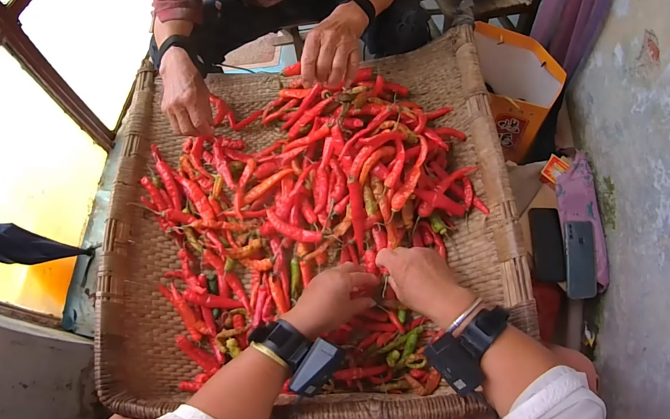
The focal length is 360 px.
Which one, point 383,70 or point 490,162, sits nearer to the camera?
point 490,162

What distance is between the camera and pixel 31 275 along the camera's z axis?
699 millimetres

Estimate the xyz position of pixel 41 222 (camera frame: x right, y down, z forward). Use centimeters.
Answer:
(-82.4, 6.4, 75.3)

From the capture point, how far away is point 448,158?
1.785ft

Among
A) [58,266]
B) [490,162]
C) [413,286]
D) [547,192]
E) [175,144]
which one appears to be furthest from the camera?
[58,266]

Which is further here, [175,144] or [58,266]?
[58,266]

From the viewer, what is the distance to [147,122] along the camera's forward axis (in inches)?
22.46

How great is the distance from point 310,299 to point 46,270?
84.6 cm

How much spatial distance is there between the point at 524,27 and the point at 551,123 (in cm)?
28.5

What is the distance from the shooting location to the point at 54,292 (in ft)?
2.536

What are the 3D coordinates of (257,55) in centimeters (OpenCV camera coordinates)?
(-26.5, -53.5, 113.5)

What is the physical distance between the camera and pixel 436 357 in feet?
1.081

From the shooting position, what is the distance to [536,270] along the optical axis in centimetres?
64.1

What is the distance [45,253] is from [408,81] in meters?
0.963

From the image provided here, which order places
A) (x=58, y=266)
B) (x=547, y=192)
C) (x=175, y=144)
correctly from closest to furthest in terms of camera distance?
(x=175, y=144), (x=547, y=192), (x=58, y=266)

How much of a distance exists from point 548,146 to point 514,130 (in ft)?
1.068

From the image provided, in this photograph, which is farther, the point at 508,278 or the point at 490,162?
the point at 490,162

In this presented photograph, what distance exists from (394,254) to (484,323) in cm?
14.5

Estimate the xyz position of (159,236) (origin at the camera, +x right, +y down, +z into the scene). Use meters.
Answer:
(-0.279, 0.048, 0.521)

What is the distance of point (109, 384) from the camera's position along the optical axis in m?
0.359

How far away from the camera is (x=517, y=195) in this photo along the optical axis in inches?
27.49

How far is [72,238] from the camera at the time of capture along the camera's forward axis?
2.842ft

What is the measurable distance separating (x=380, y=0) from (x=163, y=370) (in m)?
0.676
